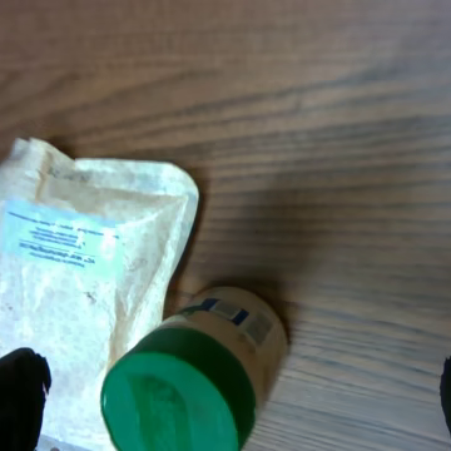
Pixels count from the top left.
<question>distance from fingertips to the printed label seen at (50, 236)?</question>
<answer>17.8 cm</answer>
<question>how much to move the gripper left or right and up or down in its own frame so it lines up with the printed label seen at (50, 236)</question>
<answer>11.5 cm left, 3.0 cm down</answer>
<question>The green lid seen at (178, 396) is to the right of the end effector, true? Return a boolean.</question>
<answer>false</answer>
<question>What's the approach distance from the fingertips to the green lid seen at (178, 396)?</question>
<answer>4.8 cm</answer>
